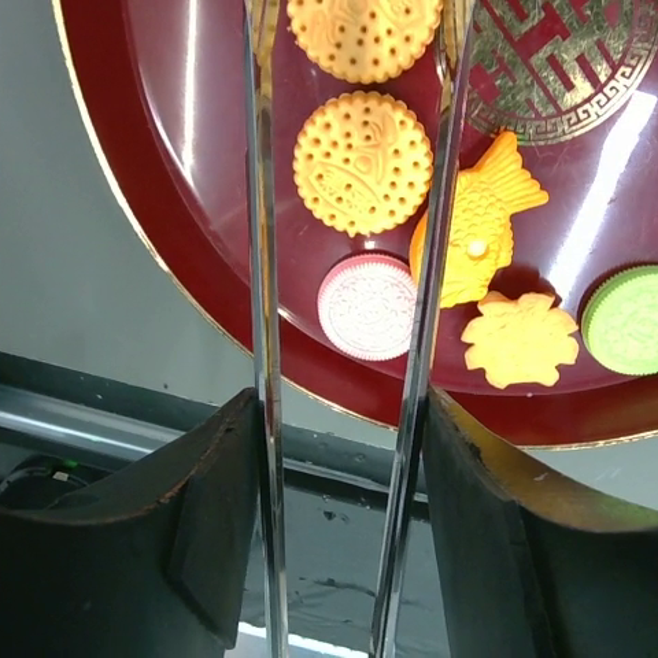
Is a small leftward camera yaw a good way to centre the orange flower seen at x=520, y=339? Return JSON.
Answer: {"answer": "no"}
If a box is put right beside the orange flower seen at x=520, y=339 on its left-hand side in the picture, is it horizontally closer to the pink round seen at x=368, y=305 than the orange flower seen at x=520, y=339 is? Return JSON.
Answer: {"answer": "yes"}
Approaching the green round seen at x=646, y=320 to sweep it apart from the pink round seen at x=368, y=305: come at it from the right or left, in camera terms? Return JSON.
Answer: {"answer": "left"}
